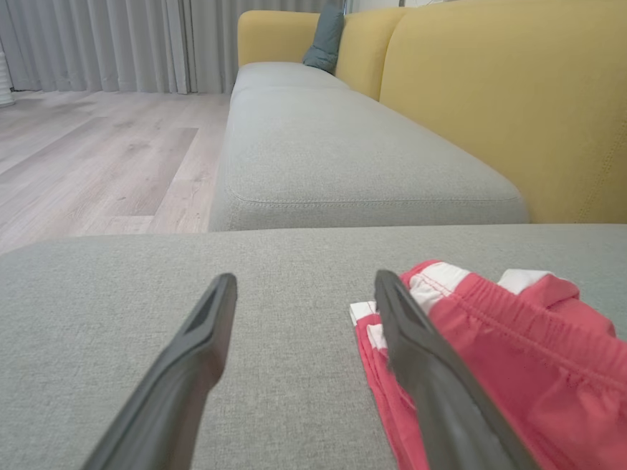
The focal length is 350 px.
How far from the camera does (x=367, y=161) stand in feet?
2.101

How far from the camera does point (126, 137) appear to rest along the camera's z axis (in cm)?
196.8

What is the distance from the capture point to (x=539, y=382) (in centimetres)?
12.7

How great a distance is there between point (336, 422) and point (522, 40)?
2.738 feet

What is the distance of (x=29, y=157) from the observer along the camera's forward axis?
5.242 ft

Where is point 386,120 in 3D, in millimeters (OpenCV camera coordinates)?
(193, -304, 946)

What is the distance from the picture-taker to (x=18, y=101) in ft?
8.913

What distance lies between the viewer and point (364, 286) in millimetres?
289

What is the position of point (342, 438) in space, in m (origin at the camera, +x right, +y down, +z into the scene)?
(0.015, 0.106, 0.176)

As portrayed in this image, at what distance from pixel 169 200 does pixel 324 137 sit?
30.55 inches

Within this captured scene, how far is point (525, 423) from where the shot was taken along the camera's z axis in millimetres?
133

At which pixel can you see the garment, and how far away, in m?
[533, 380], 0.129 m

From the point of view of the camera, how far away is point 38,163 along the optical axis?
1541 mm

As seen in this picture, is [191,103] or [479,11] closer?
[479,11]

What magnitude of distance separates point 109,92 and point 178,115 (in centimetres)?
125.3

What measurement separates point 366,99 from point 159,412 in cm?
136.6

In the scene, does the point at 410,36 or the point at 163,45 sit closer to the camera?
the point at 410,36

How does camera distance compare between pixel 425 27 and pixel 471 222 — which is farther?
pixel 425 27
